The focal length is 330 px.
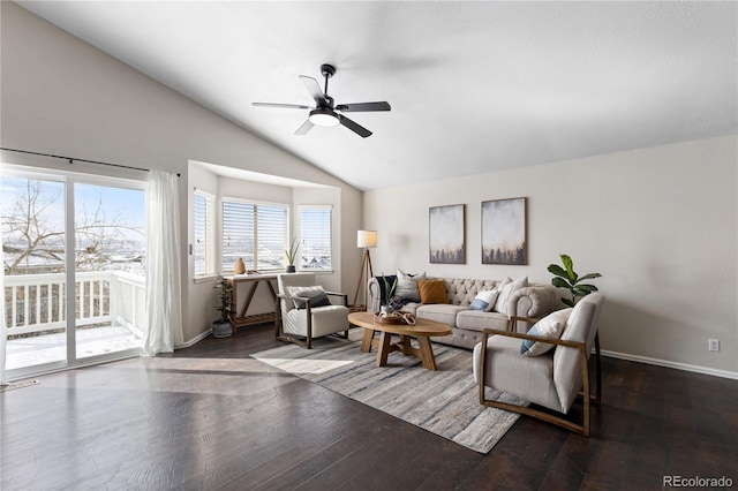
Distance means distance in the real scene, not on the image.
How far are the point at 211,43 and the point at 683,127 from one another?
16.4 ft

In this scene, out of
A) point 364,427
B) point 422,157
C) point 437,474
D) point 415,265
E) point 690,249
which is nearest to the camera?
point 437,474

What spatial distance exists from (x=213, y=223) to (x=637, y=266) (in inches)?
244

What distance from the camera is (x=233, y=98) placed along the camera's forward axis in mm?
4371

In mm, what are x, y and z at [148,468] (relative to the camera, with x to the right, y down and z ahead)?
(-1358, 1372, 2027)

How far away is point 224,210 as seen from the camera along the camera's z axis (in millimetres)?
5855

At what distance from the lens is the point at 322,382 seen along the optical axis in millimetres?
3357

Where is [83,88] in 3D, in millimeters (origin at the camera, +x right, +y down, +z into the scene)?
(-3201, -1766, 3699)

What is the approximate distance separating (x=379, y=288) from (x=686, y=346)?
3833mm

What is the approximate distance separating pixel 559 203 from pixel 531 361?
9.13ft

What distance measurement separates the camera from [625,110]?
132 inches

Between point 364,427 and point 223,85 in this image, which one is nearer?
point 364,427

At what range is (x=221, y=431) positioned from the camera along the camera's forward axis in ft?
8.00

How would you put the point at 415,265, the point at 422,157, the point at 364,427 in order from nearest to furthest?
the point at 364,427 → the point at 422,157 → the point at 415,265

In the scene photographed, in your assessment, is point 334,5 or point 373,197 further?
point 373,197

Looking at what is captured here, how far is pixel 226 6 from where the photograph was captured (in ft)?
9.46

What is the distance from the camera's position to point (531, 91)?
3266 mm

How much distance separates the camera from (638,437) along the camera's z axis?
7.75 feet

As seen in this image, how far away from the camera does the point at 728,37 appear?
2395 millimetres

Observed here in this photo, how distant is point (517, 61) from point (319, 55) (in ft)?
6.02

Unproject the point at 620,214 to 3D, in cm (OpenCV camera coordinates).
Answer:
(313, -38, 409)

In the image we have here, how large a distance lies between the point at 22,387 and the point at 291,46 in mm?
4181

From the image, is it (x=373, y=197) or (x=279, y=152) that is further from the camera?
(x=373, y=197)
